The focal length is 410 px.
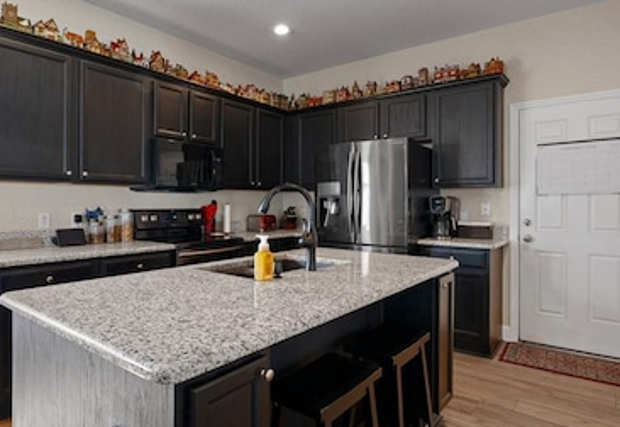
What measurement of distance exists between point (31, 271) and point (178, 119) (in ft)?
5.94

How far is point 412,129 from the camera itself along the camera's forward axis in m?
4.03

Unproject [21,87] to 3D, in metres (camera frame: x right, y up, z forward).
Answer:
(-1.89, 0.82, 2.58)

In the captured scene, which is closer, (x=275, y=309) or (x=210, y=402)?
(x=210, y=402)

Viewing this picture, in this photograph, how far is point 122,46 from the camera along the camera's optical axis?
3.34 metres

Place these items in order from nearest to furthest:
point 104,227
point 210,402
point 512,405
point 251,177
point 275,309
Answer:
point 210,402 → point 275,309 → point 512,405 → point 104,227 → point 251,177

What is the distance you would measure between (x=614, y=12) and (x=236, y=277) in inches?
143

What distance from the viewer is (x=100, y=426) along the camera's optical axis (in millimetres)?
1021

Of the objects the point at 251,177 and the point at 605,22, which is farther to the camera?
the point at 251,177

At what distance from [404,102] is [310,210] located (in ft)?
8.46

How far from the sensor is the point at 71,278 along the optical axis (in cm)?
249

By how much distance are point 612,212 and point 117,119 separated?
3950 millimetres

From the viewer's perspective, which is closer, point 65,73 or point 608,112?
point 65,73

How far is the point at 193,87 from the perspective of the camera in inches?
147

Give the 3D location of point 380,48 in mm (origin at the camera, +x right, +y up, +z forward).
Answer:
(705, 1713, 4330)

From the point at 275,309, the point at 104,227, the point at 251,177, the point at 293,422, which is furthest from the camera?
the point at 251,177

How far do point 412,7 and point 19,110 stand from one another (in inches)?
119

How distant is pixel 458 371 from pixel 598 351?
1.26 m

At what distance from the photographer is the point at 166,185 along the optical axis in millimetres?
3502

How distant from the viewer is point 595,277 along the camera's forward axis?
3.46 metres

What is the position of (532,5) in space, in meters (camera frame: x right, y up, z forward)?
(1.78, 1.68, 3.45)

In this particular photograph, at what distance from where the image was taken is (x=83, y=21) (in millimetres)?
3168

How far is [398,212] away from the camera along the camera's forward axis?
359 centimetres
